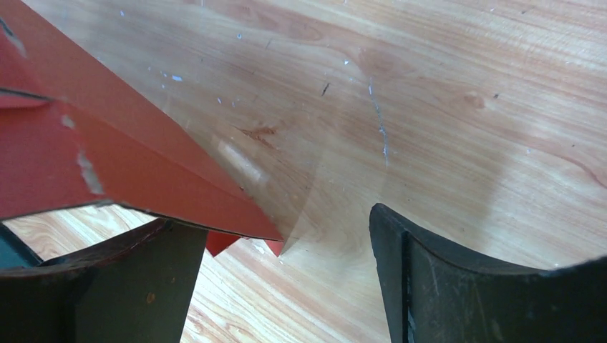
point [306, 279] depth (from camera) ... 17.9 centimeters
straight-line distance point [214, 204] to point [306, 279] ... 8.5 centimeters
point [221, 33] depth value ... 18.8 centimeters
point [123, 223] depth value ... 23.8 centimeters
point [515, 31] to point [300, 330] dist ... 18.9 centimeters
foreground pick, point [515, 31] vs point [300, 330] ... point [515, 31]
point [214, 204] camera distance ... 12.2 centimeters
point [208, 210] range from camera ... 11.3 centimeters
